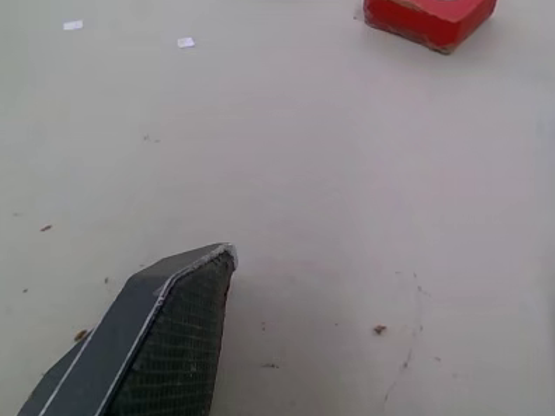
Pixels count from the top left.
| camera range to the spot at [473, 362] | 9.9 cm |
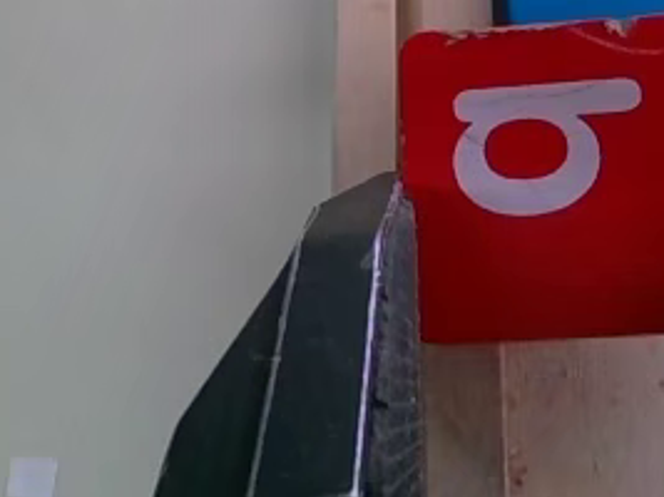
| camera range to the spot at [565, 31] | 9.5 cm |
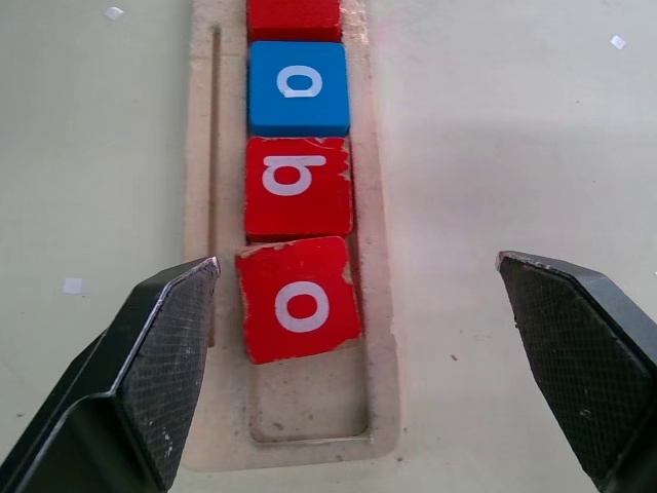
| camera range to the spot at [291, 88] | 12.5 cm |
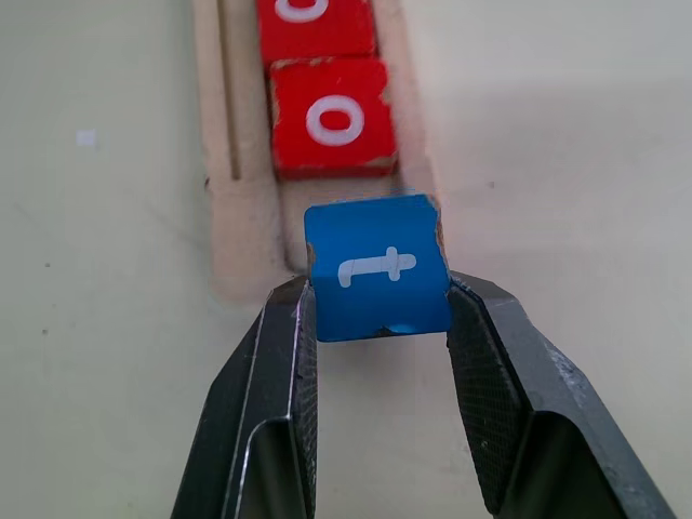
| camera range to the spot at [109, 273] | 11.5 cm |
